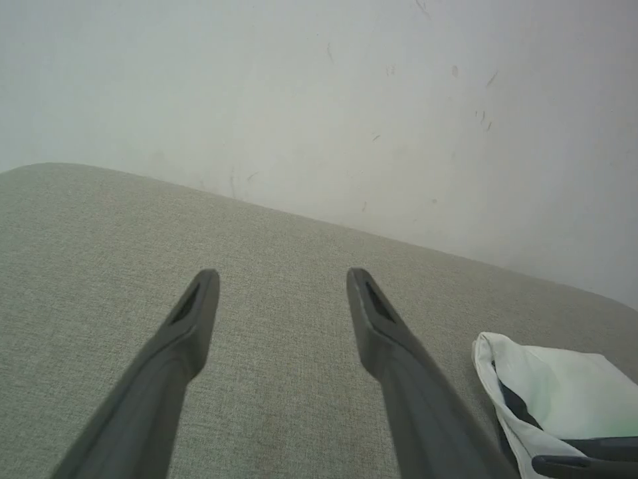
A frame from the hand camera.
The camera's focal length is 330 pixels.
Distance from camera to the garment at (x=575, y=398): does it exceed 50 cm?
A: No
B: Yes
A: No
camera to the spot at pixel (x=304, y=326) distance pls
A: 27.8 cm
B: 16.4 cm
A: 27.8 cm
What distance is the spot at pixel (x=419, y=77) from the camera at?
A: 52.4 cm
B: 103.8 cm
A: 52.4 cm
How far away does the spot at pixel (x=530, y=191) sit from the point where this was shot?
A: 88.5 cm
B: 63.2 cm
B: 63.2 cm
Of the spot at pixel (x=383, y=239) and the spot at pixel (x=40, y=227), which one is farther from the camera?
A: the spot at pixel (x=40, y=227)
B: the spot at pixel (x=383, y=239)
B: the spot at pixel (x=383, y=239)
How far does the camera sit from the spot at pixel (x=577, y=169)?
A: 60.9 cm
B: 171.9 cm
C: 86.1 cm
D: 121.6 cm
A: 60.9 cm
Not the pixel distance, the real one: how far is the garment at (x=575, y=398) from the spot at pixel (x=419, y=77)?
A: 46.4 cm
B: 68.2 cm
A: 46.4 cm
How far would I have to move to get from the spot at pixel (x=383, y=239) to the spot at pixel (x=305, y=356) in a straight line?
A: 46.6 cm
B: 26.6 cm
B: 26.6 cm
